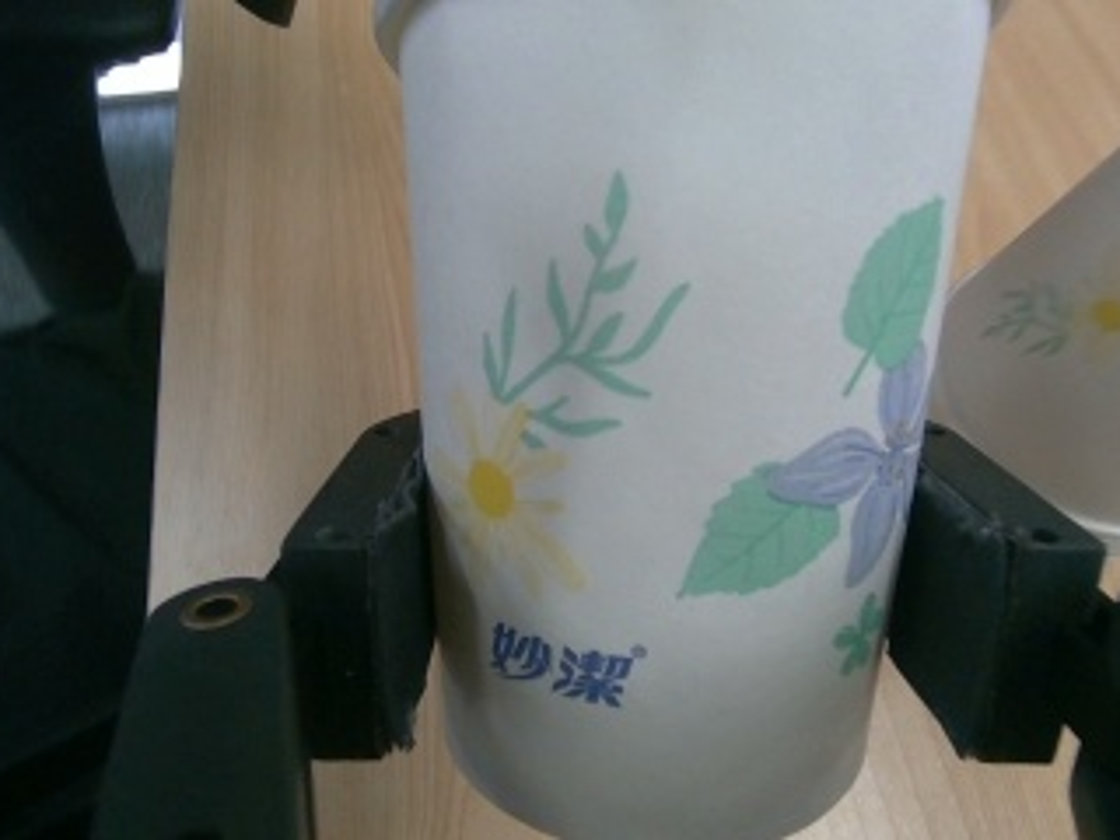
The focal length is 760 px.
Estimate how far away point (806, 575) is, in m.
0.071
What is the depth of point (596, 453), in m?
0.067
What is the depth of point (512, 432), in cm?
6.9
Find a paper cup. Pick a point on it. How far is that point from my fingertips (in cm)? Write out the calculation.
Where the fingertips would meet: pixel (643, 463), depth ≈ 11.2 cm
Paper cup: pixel (691, 159), depth ≈ 5.8 cm
Forward = object depth - fingertip depth = 5.8 - 11.2 = -5.4 cm
Right of the fingertips ≈ -0.1 cm
Down from the fingertips ≈ -2.6 cm
Straight-line distance = √(forward² + right² + down²) = √((-5.4)² + (-0.1)² + (-2.6)²) = 6.0 cm
